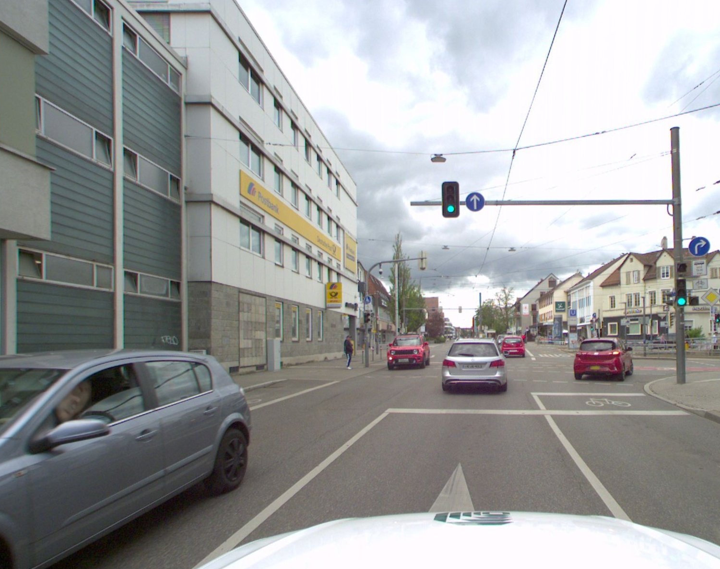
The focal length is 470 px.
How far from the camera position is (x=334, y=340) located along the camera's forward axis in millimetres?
34361

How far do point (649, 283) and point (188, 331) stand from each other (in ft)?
186

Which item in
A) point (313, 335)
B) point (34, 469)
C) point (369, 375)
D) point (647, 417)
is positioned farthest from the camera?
point (313, 335)

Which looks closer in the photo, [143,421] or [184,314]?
[143,421]

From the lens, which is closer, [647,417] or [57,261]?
[647,417]

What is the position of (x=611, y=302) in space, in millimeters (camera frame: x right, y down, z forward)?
(36265, 2255, 61137)

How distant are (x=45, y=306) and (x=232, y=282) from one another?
731 centimetres

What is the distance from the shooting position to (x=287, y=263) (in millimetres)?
26038

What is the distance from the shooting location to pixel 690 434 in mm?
6148

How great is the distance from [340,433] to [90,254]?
10395mm

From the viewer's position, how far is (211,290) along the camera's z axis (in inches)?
731

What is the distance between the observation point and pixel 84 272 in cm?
1562

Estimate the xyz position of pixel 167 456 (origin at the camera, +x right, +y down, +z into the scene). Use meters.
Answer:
(-1.45, 1.35, 3.97)

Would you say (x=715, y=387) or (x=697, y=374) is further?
(x=697, y=374)

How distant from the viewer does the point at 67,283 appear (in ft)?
45.0

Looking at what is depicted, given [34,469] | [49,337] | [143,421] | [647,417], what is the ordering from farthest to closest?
[49,337] > [647,417] > [143,421] > [34,469]

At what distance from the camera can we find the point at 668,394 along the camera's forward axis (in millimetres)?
10258

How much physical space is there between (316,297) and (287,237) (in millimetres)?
5673

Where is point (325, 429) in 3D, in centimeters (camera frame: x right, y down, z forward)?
(-51, 236, 777)

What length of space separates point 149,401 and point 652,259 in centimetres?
6669

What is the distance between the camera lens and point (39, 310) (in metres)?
13.0

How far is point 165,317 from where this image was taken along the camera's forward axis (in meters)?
17.4

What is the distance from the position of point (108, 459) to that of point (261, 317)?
19194 millimetres
